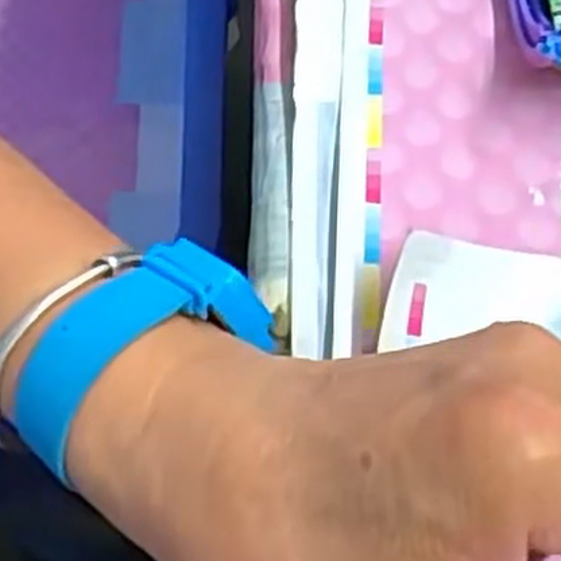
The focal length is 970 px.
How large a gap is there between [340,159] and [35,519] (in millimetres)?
241

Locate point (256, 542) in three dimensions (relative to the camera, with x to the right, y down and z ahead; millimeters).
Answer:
(-5, 51, 202)

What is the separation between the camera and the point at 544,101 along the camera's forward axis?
31.9 cm

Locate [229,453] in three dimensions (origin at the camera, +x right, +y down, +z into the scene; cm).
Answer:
(-1.0, 3.5, 21.0)

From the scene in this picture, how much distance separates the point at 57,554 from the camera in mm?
452

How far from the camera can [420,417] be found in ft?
0.626

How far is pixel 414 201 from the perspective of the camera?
30.6cm

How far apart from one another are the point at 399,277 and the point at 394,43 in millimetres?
91

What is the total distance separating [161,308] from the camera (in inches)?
9.66

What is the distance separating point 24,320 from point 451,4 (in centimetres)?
18.2

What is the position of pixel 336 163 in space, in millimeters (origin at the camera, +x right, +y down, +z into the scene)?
(18, -37, 310)

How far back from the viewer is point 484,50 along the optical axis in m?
0.326

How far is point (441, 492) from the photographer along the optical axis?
18.4 centimetres

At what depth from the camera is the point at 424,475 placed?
0.186 metres

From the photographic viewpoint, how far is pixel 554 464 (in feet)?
0.586
